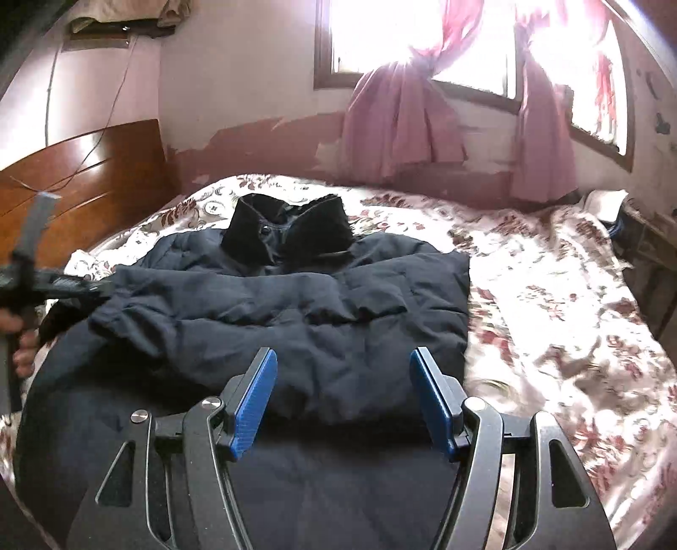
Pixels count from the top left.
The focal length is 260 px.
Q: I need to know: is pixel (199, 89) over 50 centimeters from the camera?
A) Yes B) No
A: A
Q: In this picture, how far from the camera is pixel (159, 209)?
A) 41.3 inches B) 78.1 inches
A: A
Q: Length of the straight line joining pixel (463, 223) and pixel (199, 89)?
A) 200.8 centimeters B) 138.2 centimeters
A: B
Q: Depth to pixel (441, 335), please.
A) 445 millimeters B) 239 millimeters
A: B
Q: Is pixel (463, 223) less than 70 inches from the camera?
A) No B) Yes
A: B
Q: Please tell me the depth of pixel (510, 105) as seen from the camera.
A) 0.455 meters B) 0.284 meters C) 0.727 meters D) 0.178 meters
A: C
